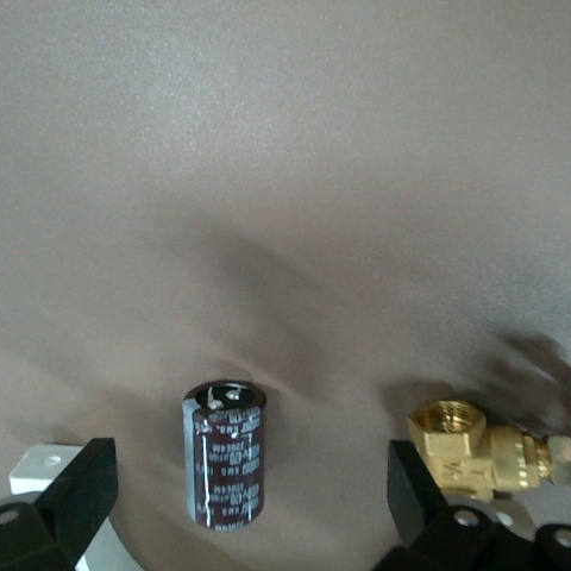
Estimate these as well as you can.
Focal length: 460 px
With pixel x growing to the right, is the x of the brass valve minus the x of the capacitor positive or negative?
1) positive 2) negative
1)

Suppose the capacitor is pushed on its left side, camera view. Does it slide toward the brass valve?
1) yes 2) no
1)

